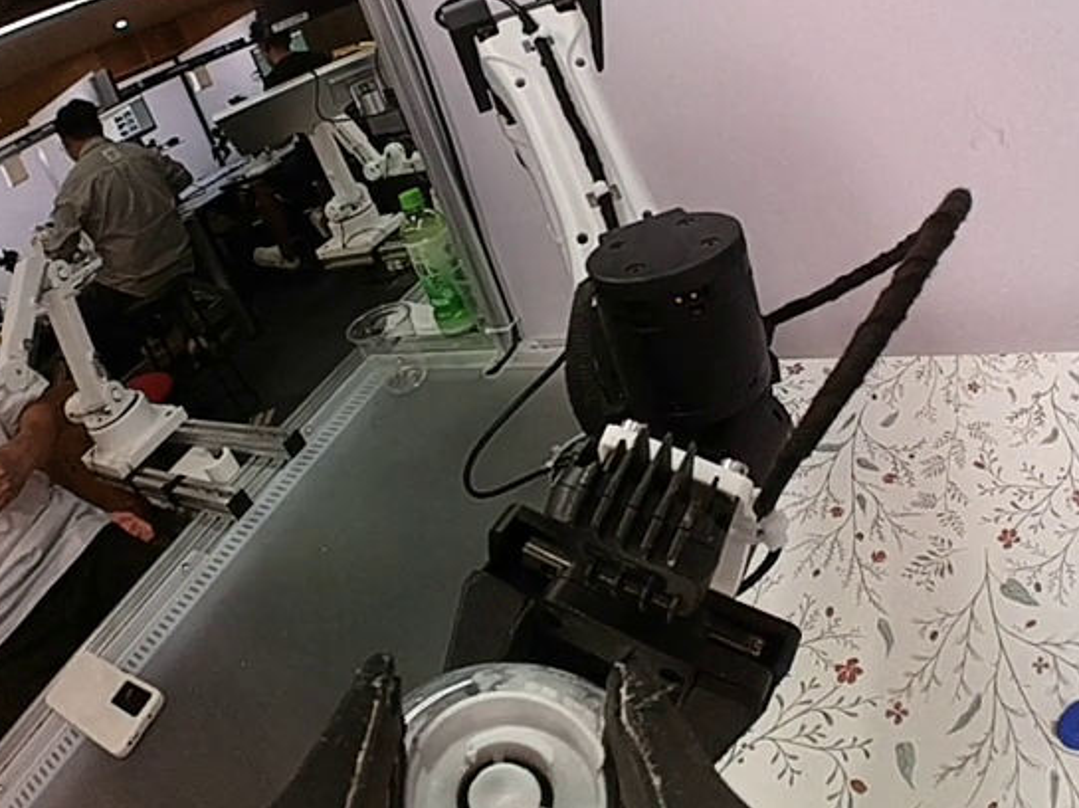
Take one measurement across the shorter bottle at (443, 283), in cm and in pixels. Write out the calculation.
Physical span ≈ 20.7 cm
Edges: (410, 191), (462, 333)
Span in pixels = √((462 - 410)² + (333 - 191)²) = 151 px
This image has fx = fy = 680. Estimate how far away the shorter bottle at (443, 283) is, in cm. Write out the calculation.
Depth = focal length × physical span / span in pixels = 680 × 20.7 / 151 = 93.2 cm
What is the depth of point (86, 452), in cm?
92.5
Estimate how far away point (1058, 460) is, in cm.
40.8
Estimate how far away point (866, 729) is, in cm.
32.0
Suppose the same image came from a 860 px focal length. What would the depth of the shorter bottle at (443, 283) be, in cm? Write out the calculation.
Depth = focal length × physical span / span in pixels = 860 × 20.7 / 151 = 117.9 cm
